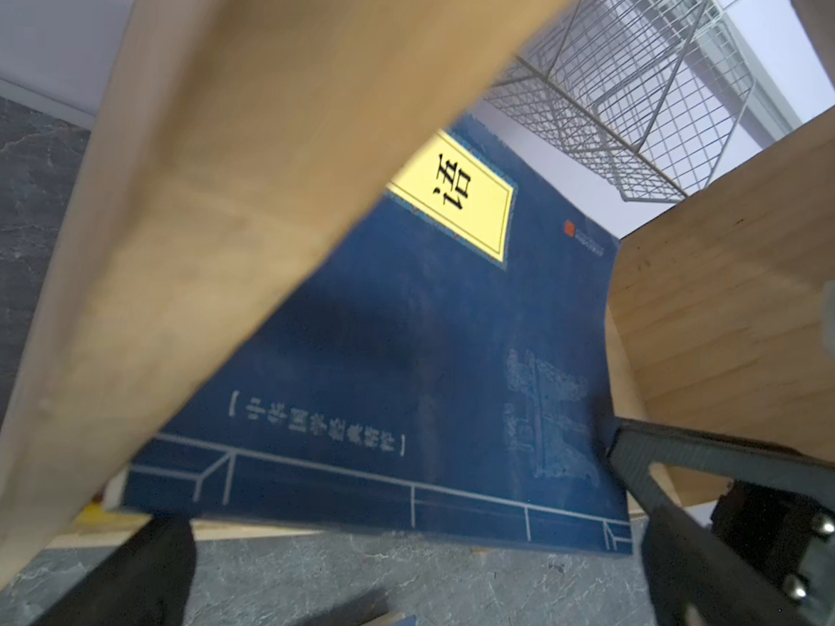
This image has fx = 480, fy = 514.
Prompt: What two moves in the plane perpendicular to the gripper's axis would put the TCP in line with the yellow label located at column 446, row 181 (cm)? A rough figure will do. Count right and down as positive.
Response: (2, -3)

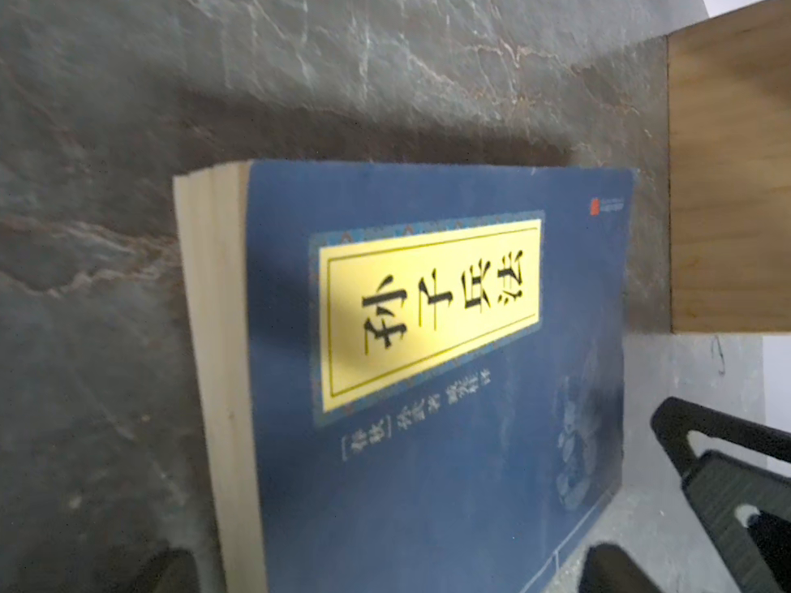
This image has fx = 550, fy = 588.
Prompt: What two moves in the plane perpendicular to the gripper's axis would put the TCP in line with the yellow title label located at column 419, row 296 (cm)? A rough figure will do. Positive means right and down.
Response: (1, -3)

